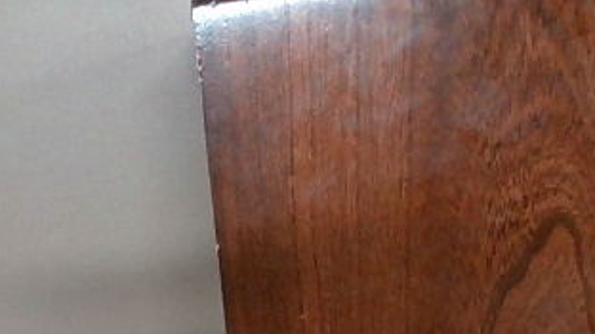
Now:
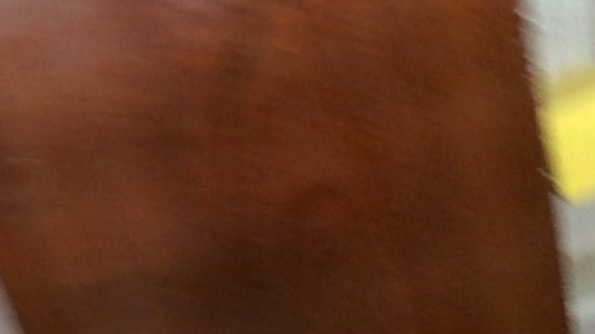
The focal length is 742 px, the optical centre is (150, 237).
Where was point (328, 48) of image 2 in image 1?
[594, 275]
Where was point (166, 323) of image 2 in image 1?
out of view
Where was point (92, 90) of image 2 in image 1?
[378, 268]
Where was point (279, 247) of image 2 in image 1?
out of view
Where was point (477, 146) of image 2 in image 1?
out of view
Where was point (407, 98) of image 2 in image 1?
out of view
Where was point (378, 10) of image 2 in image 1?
out of view
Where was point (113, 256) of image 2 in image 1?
out of view
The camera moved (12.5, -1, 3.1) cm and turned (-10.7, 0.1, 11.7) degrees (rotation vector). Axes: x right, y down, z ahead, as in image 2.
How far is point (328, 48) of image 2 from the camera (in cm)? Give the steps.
Match in image 1: (594, 275)
Lens distortion: small
Without the rotation = (594, 275) rotated by (10.7, -0.1, -11.7) degrees = (585, 44)
Parallax in x = 585 - 328 = 257 px
Pixels from centre = 585 - 150 = 435 px
Depth = (focal length · move right - pixels from centre · move ahead) / parallax = (742 · 12.5 - 435 · 3.1) / 257 = (9275 - 1348.5) / 257 = 7926.5 / 257 = 30.8 cm
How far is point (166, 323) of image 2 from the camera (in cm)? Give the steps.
Match in image 1: out of view, so can't triangulate
Depth ≈ 35.3 cm
